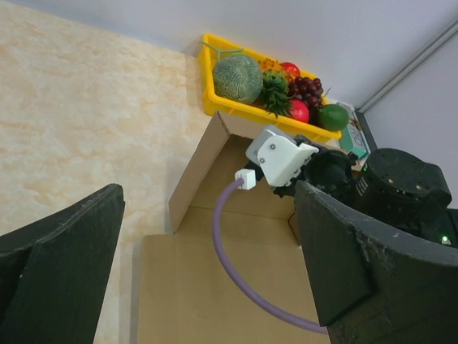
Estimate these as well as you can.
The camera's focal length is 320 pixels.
- Find the true width of the melon @ (238,75). In centimeters, please.
- roughly 11.5cm
- How far off is the cardboard from whoever took this picture (centimeters)?
- roughly 45.1cm
